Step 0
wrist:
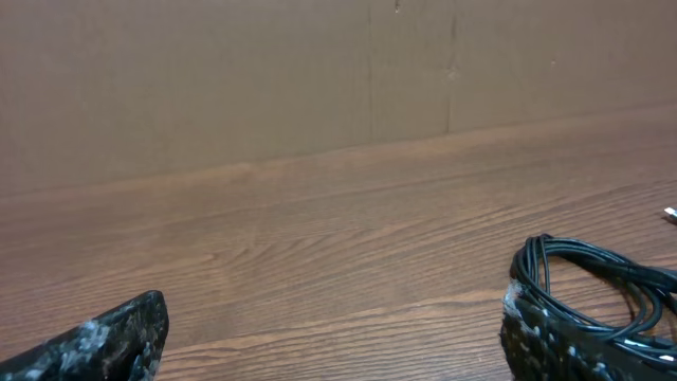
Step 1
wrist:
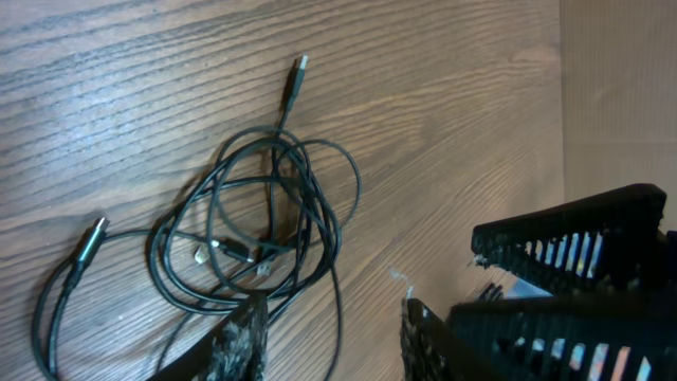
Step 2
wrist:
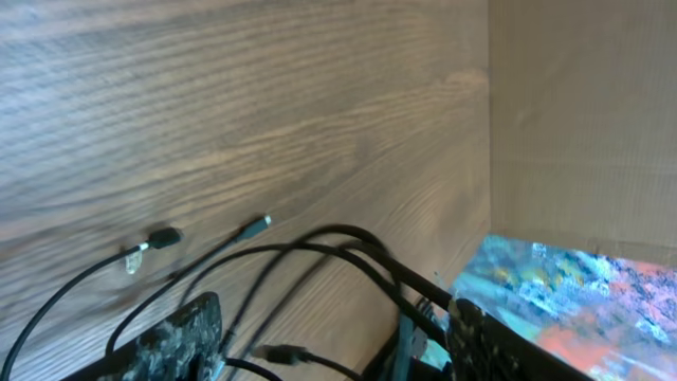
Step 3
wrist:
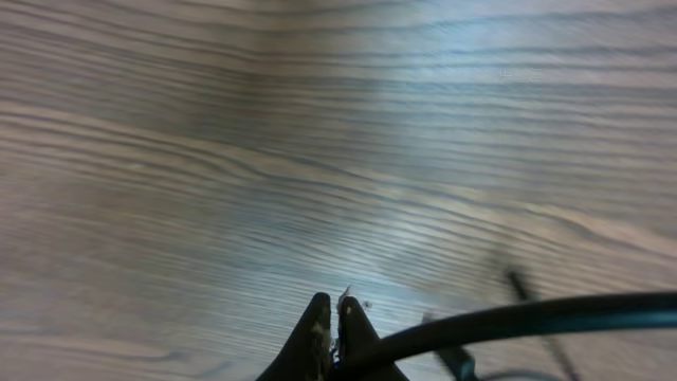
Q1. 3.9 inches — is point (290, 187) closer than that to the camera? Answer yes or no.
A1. No.

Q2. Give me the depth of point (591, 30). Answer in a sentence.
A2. That's 6.5 inches.

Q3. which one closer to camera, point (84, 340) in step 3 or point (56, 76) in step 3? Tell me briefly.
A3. Going with point (56, 76) in step 3.

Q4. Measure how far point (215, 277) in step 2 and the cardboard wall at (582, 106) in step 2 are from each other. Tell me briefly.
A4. Somewhere around 30.9 inches.

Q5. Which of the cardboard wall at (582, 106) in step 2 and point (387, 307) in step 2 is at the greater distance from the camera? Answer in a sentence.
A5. The cardboard wall at (582, 106) in step 2 is further away.

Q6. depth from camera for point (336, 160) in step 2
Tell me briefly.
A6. Close to 15.9 inches.

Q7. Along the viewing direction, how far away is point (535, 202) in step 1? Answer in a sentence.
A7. It's about 28.3 inches away.

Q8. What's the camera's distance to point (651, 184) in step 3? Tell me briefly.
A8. 7.6 inches from the camera.

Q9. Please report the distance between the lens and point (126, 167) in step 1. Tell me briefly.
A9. 8.8 inches, roughly.

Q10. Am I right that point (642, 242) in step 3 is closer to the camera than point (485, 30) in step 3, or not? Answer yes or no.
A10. No.

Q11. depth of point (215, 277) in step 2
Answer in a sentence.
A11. It's 11.6 inches away.

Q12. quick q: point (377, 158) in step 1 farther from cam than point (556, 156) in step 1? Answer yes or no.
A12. No.

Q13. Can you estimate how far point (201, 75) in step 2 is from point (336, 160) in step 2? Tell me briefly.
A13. About 7.1 inches, straight-line.

